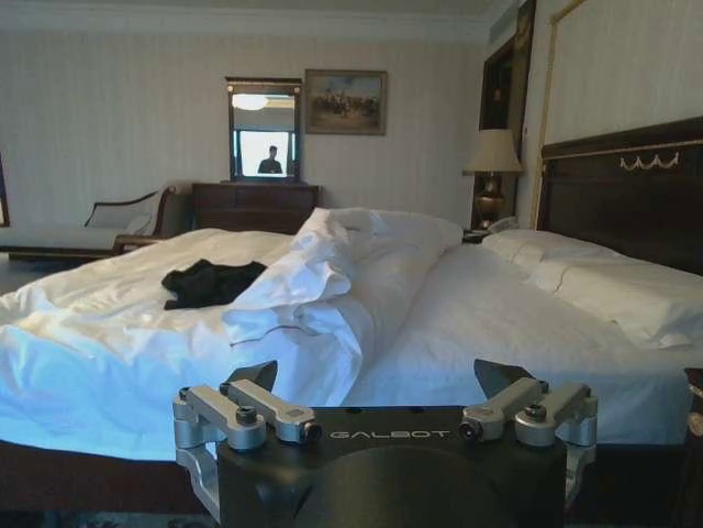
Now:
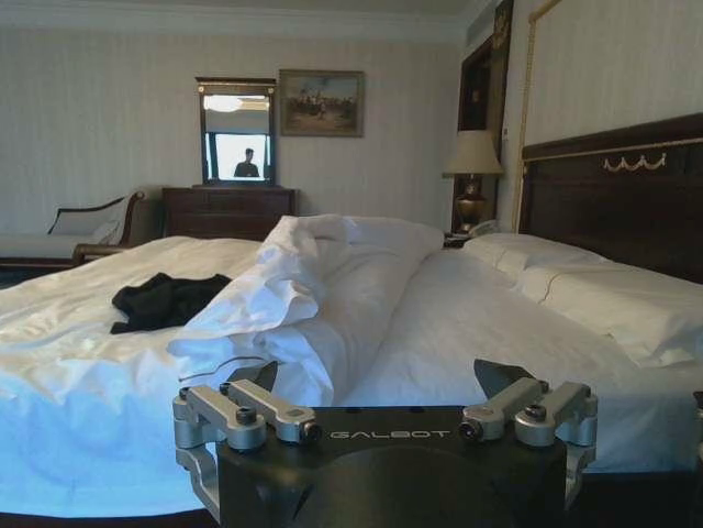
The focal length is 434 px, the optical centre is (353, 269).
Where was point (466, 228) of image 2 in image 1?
[485, 224]
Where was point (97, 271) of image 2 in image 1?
[142, 257]
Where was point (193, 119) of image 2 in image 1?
[222, 117]
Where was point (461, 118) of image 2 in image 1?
[483, 117]
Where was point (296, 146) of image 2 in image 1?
[320, 144]
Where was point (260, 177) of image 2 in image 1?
[284, 174]
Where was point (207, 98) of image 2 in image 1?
[235, 97]
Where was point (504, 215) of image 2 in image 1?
[523, 211]
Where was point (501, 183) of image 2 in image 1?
[521, 180]
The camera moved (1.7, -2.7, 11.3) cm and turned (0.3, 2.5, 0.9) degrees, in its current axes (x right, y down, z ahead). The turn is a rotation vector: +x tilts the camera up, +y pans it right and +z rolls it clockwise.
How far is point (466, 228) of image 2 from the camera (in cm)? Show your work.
In image 1: (485, 224)
Lens distortion: small
Corrected for the turn = (485, 224) rotated by (-0.3, -2.5, -0.9) degrees = (464, 225)
Parallax in y = 225 − 228 = -3 px, too small to triangulate
Depth by eye ≈ 307.4 cm
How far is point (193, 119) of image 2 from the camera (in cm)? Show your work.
In image 1: (222, 117)
Lens distortion: small
Corrected for the turn = (222, 117) rotated by (-0.3, -2.5, -0.9) degrees = (199, 120)
Parallax in x = 199 − 193 = 6 px, too small to triangulate
Depth by eye ≈ 406.6 cm
